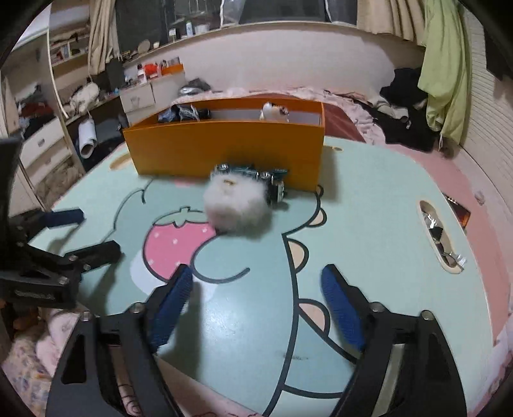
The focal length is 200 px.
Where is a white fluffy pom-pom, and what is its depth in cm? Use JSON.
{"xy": [236, 204], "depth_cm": 14.1}
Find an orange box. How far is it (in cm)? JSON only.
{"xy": [177, 148], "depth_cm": 19.1}
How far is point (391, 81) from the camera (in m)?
0.883
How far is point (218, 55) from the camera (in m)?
1.120
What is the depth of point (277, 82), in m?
1.196
